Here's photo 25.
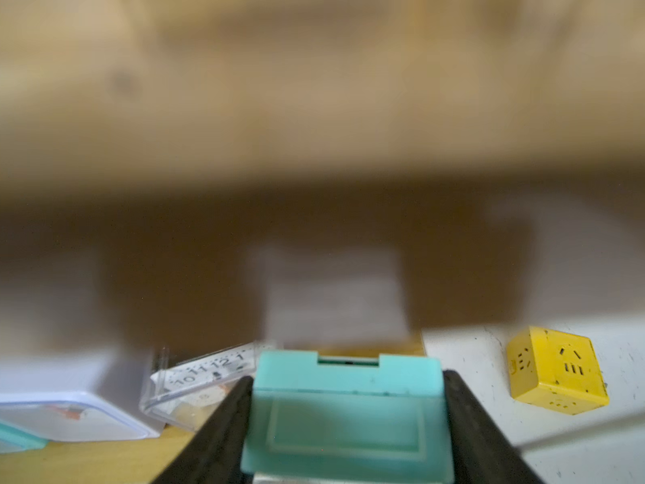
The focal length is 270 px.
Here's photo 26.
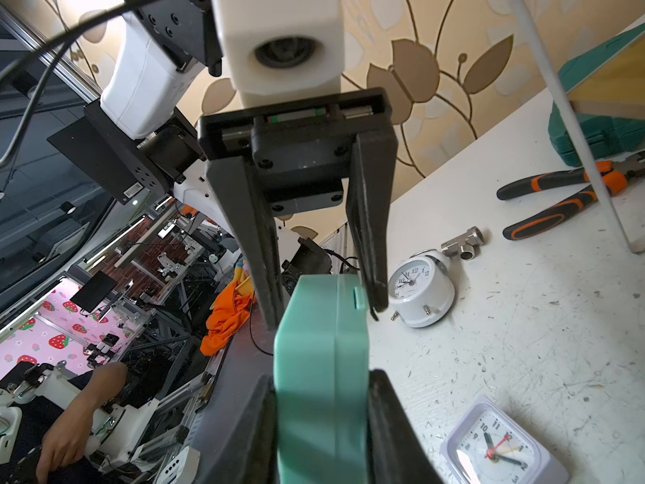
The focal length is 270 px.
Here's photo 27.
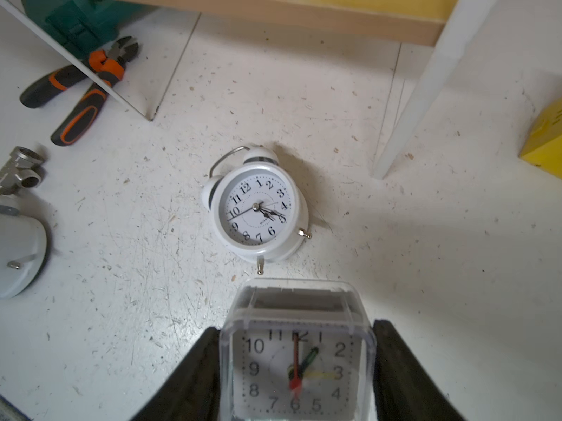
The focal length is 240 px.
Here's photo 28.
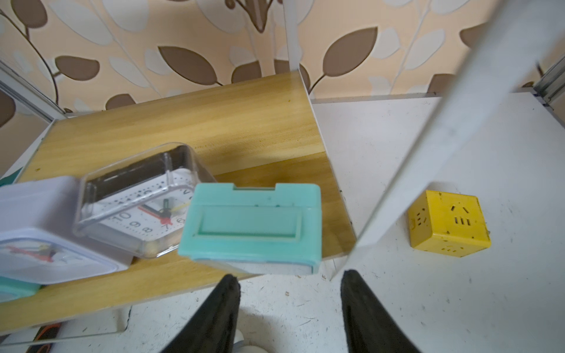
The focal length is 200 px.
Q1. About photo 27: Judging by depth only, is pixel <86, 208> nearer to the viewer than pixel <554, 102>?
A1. no

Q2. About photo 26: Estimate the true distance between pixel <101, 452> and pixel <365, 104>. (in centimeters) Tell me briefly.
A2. The distance is about 103.1 cm.

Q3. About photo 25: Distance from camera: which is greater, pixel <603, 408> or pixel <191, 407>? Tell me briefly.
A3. It's pixel <603, 408>.

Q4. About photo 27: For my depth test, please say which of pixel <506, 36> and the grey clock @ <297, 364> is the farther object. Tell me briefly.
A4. Pixel <506, 36> is farther.

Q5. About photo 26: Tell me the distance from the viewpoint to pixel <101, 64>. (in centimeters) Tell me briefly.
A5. Somewhere near 61.5 cm.

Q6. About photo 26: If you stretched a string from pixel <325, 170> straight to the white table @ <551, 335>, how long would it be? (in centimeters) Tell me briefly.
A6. approx 25.8 cm

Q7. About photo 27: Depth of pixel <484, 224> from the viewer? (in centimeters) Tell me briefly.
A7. Pixel <484, 224> sits about 21.9 cm away.

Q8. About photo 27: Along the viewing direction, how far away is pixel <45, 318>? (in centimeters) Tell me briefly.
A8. Around 26.4 cm.

